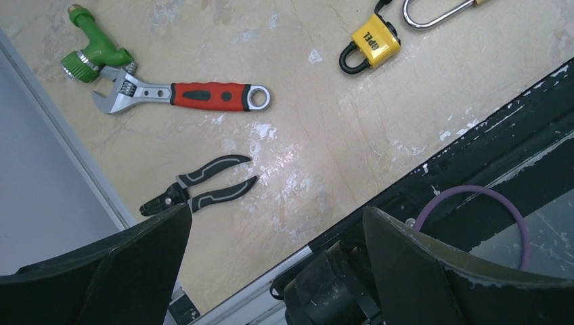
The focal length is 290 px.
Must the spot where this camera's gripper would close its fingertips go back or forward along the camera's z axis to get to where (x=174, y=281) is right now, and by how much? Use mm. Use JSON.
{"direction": "back", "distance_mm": 21}

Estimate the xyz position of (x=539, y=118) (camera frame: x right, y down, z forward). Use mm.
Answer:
(268, -50, 311)

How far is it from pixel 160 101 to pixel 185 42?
85mm

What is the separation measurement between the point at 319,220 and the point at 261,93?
176 mm

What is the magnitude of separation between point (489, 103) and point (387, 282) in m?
0.302

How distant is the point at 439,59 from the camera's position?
12.95 inches

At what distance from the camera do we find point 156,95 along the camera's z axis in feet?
1.263

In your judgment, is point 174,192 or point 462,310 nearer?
point 462,310

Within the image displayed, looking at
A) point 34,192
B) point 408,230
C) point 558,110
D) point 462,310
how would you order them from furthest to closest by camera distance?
point 34,192, point 558,110, point 408,230, point 462,310

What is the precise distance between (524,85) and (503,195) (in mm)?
122

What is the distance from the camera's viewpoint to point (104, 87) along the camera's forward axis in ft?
1.344

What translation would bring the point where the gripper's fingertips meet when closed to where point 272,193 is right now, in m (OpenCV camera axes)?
(-0.017, 0.013, 0.227)

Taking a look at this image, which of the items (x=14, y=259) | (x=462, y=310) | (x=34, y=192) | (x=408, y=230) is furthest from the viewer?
(x=34, y=192)

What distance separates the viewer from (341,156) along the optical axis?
1.169 ft

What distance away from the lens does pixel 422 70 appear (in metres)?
0.333

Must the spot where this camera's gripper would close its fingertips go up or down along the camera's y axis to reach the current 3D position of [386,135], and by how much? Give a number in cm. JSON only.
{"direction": "up", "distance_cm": 6.0}

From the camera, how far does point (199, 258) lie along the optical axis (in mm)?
401

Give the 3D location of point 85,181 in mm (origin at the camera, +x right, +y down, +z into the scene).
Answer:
(-320, 26, 448)

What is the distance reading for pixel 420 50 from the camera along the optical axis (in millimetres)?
332

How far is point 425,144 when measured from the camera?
0.338 meters

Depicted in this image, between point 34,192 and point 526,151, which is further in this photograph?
point 34,192

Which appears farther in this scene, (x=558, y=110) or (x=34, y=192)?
(x=34, y=192)

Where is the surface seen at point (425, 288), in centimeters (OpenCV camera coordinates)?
(3.8, 3.5, 8.2)

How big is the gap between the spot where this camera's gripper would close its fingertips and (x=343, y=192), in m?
0.223

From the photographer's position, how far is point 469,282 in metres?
0.063

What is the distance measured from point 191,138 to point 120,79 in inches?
4.92

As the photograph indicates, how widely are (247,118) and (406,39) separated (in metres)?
0.212
